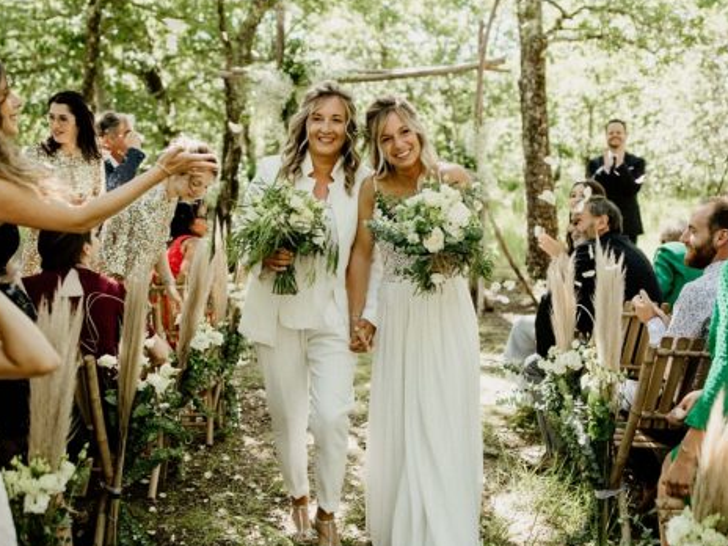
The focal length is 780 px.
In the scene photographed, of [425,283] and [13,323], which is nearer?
[13,323]

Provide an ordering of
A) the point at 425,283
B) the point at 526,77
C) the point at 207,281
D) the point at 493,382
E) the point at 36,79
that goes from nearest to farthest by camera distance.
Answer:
the point at 425,283
the point at 207,281
the point at 493,382
the point at 526,77
the point at 36,79

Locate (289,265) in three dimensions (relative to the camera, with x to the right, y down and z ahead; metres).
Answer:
(-0.41, -0.04, 4.33)

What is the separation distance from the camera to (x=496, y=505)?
526 centimetres

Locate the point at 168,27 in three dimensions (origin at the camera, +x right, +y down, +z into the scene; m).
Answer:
(-4.33, -5.45, 17.17)

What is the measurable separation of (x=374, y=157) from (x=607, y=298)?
1660 millimetres

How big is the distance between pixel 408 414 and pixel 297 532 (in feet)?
3.83

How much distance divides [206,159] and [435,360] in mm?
1656

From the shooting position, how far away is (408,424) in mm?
4238

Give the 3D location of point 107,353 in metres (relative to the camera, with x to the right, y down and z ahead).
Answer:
(-1.49, 0.47, 4.52)

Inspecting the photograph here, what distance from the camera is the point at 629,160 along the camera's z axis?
10.5 m

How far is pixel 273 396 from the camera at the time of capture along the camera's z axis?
4.51 meters

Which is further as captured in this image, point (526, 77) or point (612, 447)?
point (526, 77)

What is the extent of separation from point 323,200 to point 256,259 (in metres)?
0.59

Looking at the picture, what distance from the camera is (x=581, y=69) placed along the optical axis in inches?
901

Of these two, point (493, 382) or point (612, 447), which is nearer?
point (612, 447)

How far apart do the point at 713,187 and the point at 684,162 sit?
202cm

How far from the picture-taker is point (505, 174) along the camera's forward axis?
2924 centimetres

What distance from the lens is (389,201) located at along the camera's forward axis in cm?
447

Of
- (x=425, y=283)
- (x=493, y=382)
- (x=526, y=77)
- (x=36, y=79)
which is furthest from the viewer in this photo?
(x=36, y=79)

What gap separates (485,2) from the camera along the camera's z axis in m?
17.1

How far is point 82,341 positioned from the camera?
14.6ft

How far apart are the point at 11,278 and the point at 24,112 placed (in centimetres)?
1609
